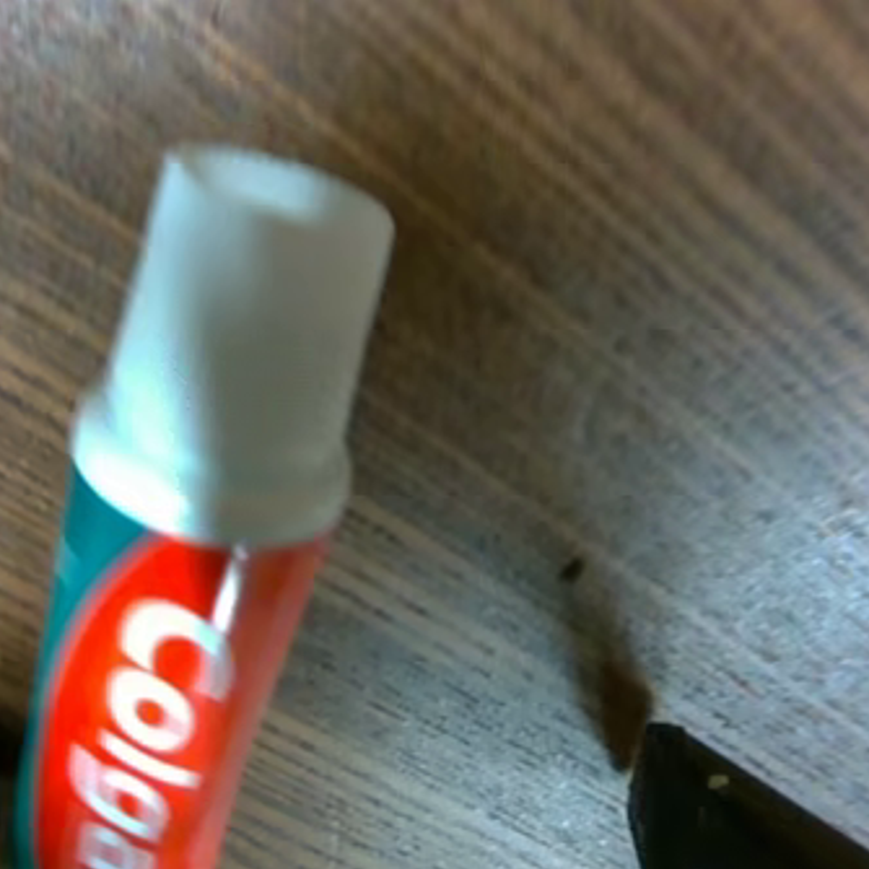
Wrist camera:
Input: To aim at the red-and-white toothpaste tube, where should the TCP go, across and up or down? Round it.
Output: About 1 centimeter left and 4 centimeters up.
Input: What's the distance from my viewpoint to the red-and-white toothpaste tube? Round it.
Output: Around 7 centimeters.
